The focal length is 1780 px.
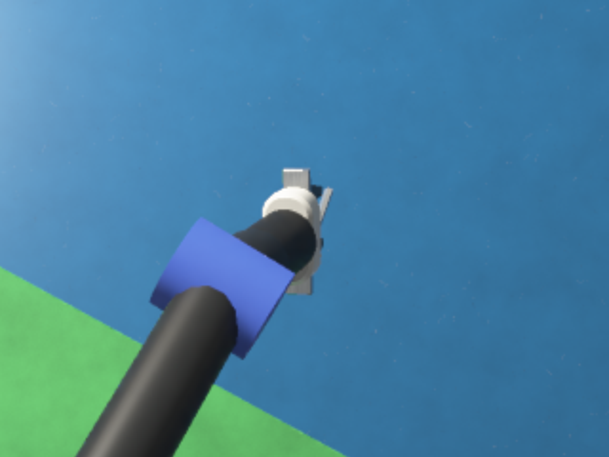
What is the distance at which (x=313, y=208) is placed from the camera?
1.304 m

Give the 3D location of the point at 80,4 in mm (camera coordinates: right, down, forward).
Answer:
(-284, -284, 2251)

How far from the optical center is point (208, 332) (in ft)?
3.653

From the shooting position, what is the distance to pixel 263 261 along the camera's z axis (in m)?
1.151

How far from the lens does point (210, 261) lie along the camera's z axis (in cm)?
113.6

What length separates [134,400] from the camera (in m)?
1.071

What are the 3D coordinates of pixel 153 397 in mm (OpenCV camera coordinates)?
(-91, 101, 1073)

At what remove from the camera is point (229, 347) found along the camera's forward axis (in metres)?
1.128

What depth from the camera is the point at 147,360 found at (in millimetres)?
1093

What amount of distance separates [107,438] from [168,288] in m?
0.126

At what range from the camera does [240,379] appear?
85.27 inches

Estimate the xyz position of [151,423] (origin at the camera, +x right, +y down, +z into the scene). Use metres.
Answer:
(-0.091, 0.116, 1.062)

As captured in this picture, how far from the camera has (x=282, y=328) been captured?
2184 millimetres

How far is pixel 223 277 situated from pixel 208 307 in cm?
2.4
